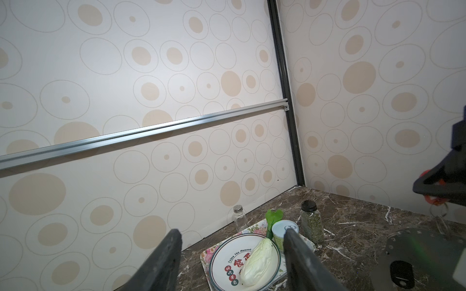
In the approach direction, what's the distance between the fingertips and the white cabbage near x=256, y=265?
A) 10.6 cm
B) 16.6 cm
B
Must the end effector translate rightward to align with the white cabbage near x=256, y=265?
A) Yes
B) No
A
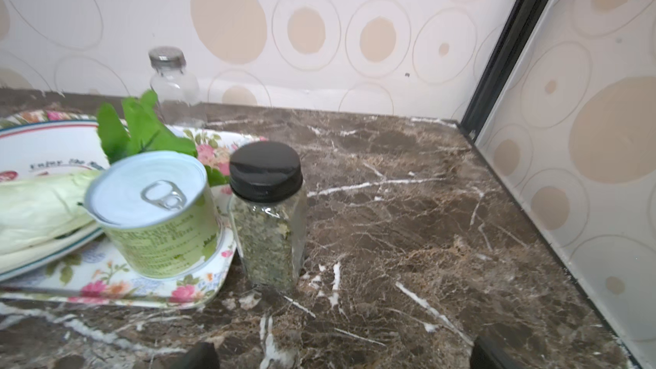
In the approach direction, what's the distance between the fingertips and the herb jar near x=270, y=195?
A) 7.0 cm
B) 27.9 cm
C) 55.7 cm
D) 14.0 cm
A
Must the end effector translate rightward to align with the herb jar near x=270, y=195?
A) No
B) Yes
A
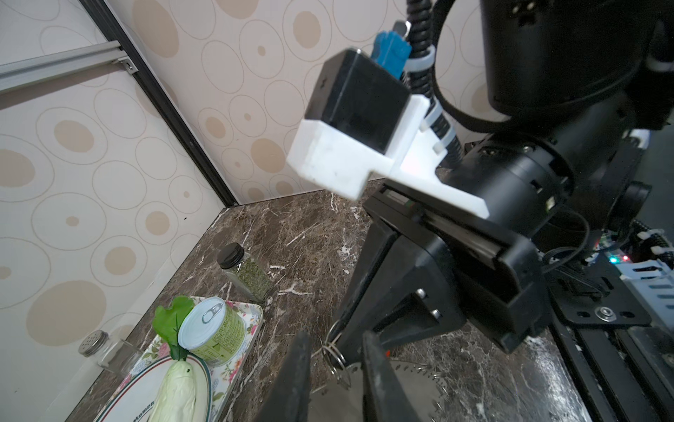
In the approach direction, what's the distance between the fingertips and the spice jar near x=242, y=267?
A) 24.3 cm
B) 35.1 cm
A
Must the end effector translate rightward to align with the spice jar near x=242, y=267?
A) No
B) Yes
A
